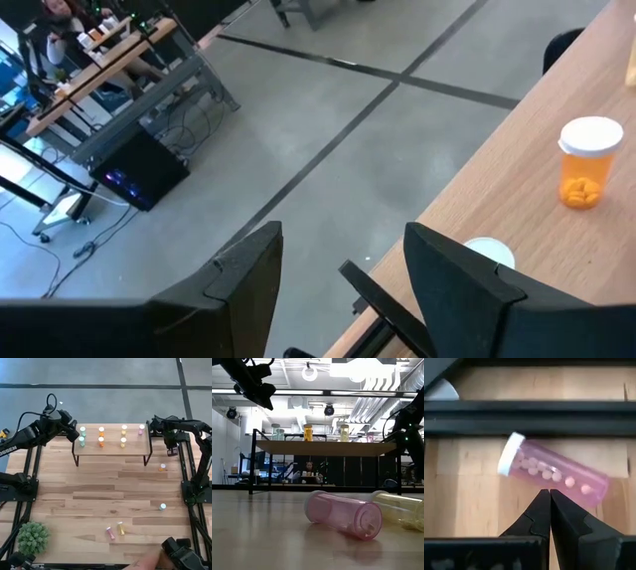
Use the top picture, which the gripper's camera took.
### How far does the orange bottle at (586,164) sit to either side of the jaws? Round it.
right 14 cm

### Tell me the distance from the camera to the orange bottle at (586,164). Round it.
18 cm

